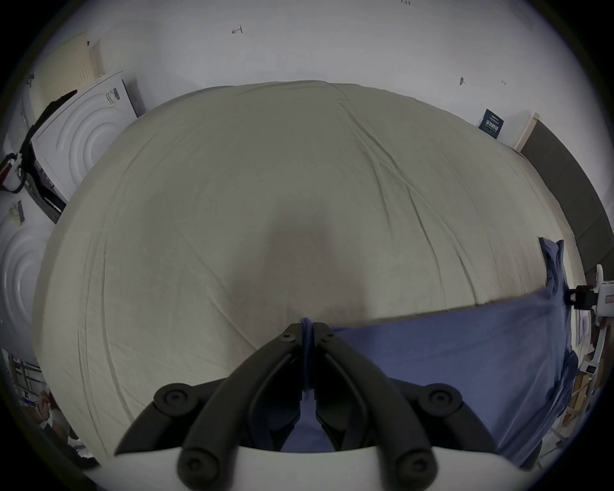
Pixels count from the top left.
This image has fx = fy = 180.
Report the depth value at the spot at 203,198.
Depth: 17.2 cm.

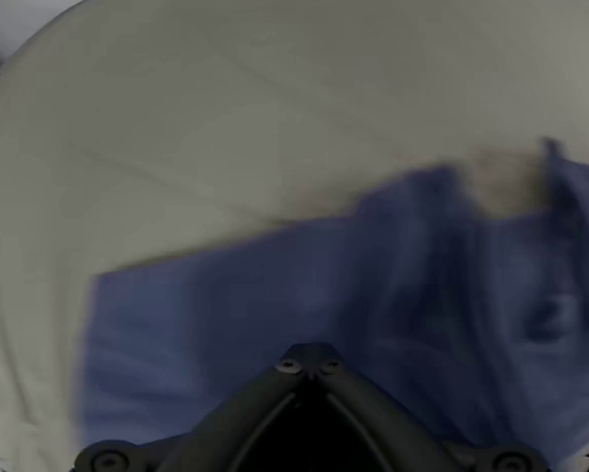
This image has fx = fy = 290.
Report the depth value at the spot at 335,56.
Depth: 18.0 cm.

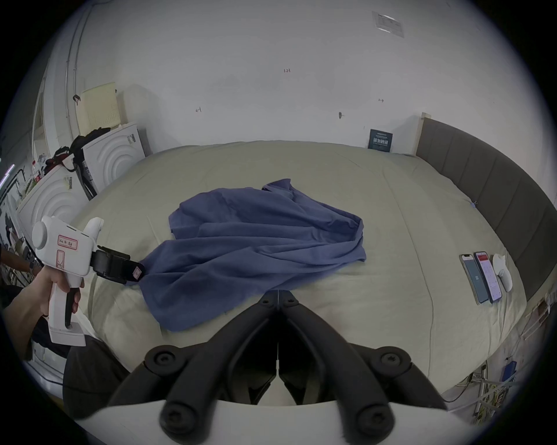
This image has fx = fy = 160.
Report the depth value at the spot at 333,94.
Depth: 79.0 cm.

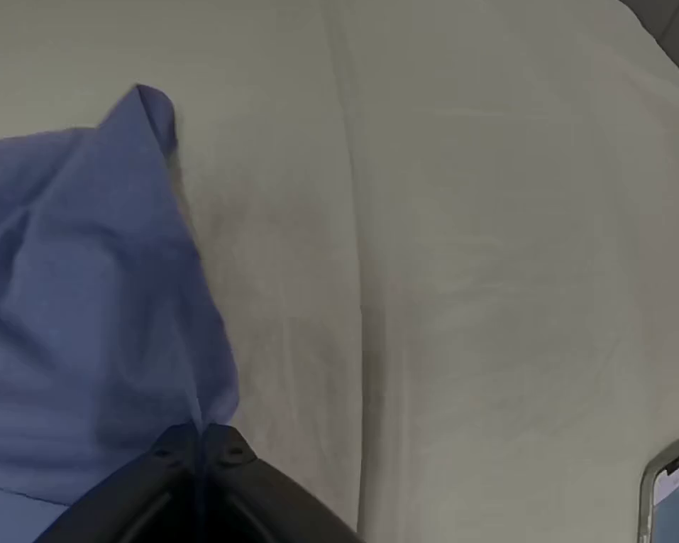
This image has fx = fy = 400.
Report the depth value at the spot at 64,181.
Depth: 13.7 cm.

